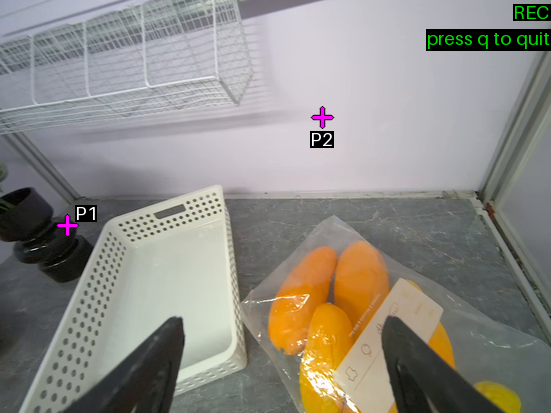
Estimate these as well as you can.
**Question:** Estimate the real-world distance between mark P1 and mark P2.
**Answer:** It's about 56.8 cm.

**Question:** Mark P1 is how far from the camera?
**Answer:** That's 49.7 cm.

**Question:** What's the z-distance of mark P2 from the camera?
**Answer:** It's roughly 44.4 cm from the lens.

